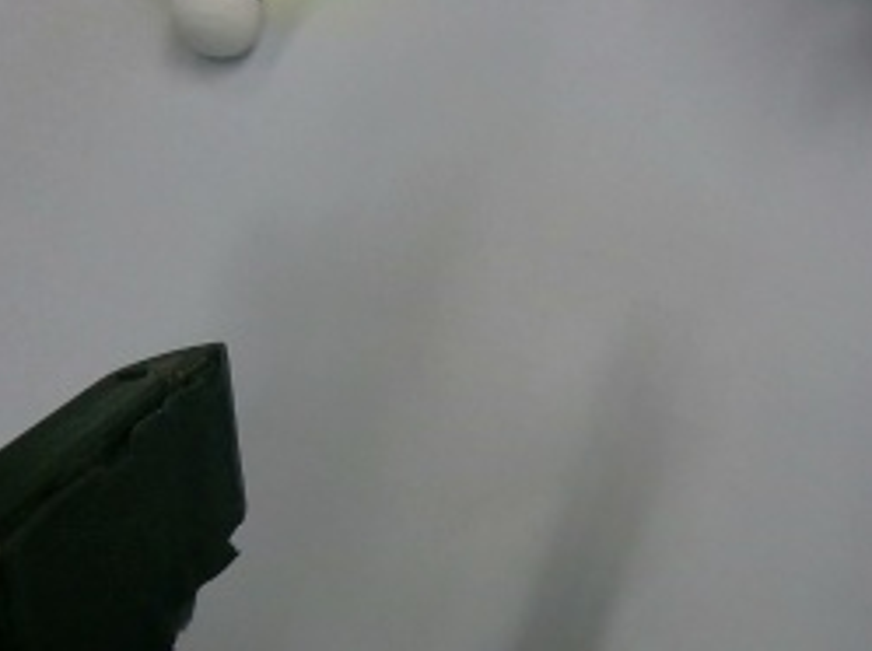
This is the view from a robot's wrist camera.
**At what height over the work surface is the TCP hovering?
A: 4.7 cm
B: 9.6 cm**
B

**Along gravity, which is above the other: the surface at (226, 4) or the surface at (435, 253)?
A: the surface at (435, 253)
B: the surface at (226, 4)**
B

